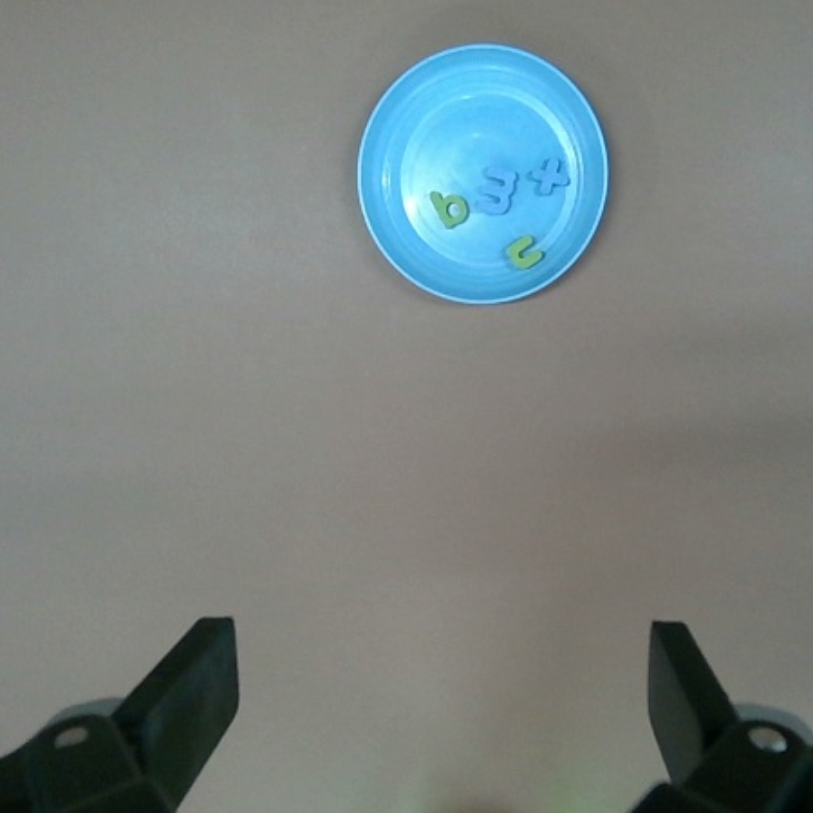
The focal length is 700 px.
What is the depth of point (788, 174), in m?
0.569
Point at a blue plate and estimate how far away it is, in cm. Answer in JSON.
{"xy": [483, 170], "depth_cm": 57.3}
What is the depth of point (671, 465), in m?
0.617
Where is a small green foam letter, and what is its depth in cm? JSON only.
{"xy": [450, 206], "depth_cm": 57.7}
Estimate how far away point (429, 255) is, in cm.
58.3
